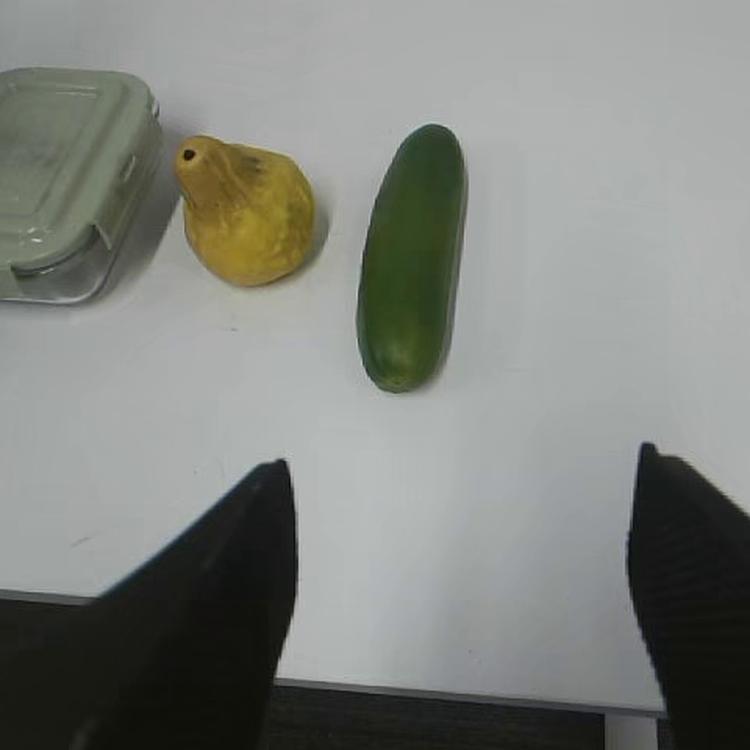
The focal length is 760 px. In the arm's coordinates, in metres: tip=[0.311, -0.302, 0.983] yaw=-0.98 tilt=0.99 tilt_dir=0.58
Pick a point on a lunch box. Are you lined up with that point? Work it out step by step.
Lunch box: pixel (47, 178)
Going straight down, the gripper lands at: (450, 706)
Offset right in the image ≈ -0.198 m
Offset up in the image ≈ 0.235 m
Image right, in the arm's axes = (cos(yaw), sin(yaw)) = (cos(-0.98), sin(-0.98)) = (0.557, -0.830)
Image up, in the arm's axes = (-sin(yaw), cos(yaw)) = (0.830, 0.557)
Move = offset right × image right + offset up × image up = -0.198 × (0.557, -0.830) + 0.235 × (0.830, 0.557) = (0.085, 0.295) m
New position = tip + move = (0.311, -0.302) + (0.085, 0.295) = (0.396, -0.007) m
Distance to move = √(0.085² + 0.295²) = 0.307 m
Lined up (within 0.02 m)? 0.307 ≥ 0.02, so no
